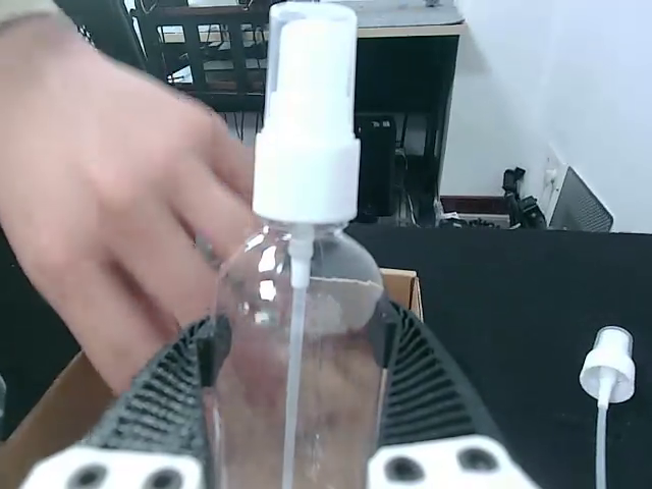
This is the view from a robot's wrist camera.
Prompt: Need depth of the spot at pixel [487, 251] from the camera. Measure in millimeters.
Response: 320

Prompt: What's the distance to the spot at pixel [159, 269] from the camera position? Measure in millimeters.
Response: 156

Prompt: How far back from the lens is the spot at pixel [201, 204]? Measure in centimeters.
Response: 16.3

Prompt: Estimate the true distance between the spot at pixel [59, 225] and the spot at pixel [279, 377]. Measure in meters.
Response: 0.097

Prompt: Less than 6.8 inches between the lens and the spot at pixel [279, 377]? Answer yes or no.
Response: yes

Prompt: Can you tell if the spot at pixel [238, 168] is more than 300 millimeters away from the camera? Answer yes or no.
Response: no

